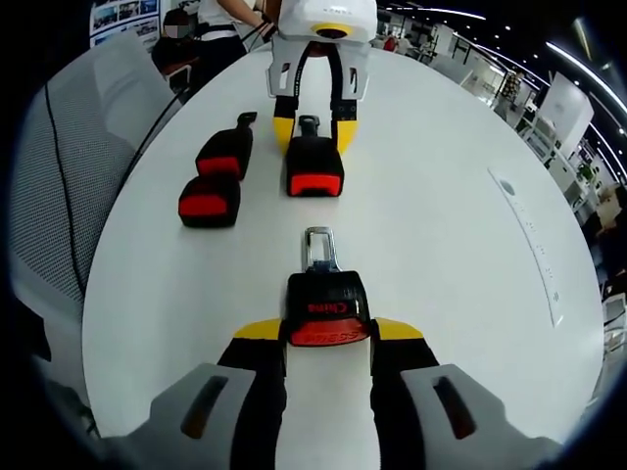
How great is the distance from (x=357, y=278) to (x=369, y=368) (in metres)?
0.07

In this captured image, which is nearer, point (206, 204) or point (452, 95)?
point (206, 204)

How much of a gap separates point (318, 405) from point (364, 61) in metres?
0.29

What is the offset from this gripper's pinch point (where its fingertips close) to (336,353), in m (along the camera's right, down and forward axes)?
(0.007, 0.017, -0.001)

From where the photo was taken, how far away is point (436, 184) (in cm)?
23.5

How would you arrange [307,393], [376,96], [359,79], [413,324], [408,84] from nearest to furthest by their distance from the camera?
[307,393] < [413,324] < [359,79] < [376,96] < [408,84]

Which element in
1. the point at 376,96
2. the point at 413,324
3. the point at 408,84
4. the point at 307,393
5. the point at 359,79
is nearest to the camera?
the point at 307,393

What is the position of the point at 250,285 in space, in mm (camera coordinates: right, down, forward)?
(-52, 36, 144)

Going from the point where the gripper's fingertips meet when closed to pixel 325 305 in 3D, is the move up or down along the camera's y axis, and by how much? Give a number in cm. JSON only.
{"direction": "up", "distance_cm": 2.2}

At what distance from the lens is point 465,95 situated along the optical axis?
1.953 ft

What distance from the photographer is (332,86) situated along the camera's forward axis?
0.577 feet

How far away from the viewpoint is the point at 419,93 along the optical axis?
430mm

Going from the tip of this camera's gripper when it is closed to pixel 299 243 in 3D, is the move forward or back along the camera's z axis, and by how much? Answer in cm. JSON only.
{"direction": "forward", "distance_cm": 4.2}

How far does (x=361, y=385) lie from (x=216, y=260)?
142 millimetres

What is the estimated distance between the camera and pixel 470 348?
0.13m

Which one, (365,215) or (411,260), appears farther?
(365,215)

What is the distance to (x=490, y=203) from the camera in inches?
9.46

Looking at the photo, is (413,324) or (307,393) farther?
(413,324)

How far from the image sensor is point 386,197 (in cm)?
20.8

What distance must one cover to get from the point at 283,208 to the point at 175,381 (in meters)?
0.17

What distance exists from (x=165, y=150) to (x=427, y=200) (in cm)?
36.3

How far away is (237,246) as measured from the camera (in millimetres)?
159

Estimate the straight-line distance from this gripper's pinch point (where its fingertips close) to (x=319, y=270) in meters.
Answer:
0.04

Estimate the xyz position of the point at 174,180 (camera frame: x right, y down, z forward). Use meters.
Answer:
(-0.169, -0.065, 0.193)

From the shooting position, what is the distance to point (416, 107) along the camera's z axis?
363 millimetres

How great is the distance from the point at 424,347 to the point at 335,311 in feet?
0.18

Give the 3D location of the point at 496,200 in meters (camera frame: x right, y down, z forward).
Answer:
(0.288, -0.060, 0.249)
